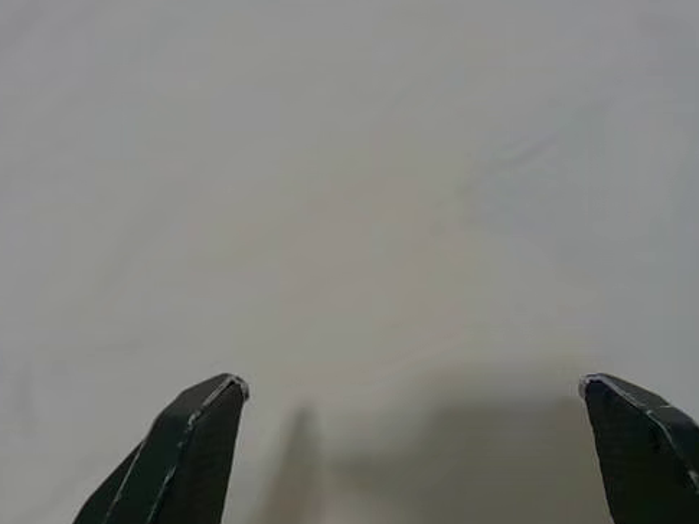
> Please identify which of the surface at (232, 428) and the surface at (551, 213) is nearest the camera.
The surface at (232, 428).
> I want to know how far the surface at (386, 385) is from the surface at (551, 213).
About 6.9 cm.
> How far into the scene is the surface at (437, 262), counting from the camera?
About 17.5 cm.
